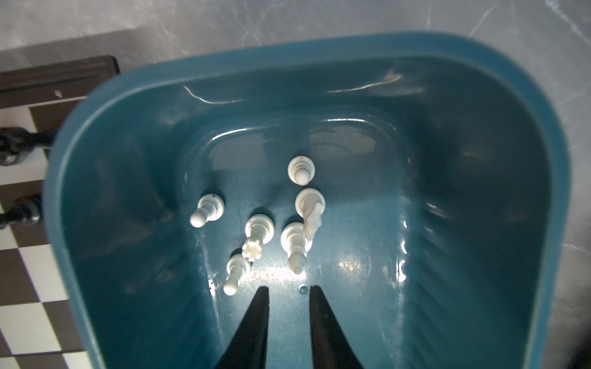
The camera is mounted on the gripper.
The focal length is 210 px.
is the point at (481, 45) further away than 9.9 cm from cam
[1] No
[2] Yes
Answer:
[1]
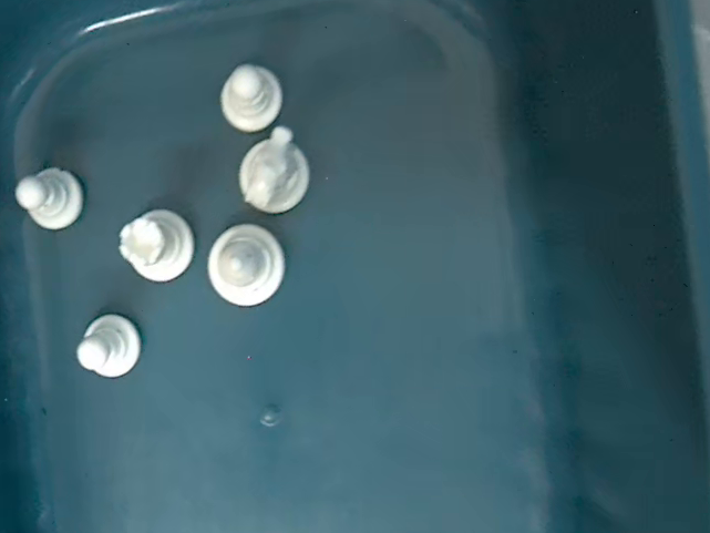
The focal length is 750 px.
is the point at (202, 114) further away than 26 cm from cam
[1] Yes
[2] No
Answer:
[2]
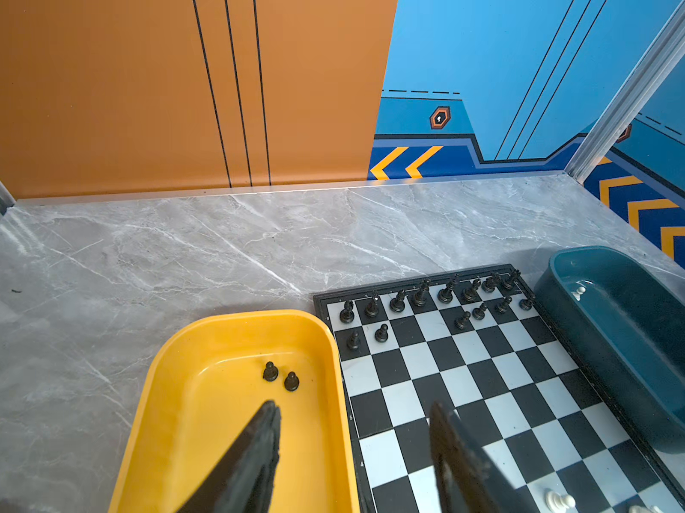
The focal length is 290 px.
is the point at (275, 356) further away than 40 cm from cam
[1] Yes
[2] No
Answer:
[2]
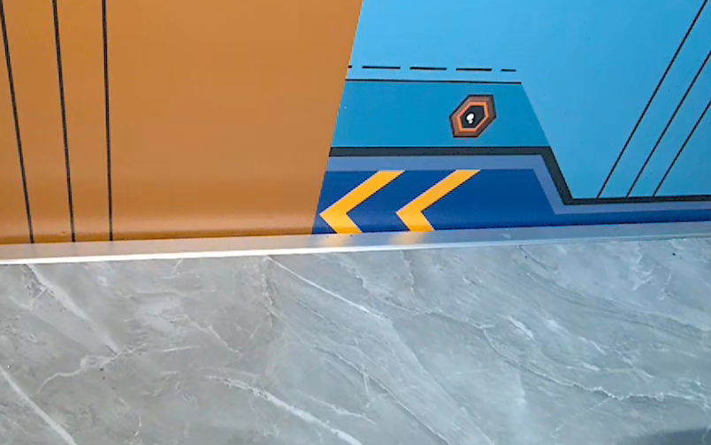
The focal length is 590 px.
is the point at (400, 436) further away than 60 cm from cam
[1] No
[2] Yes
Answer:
[1]
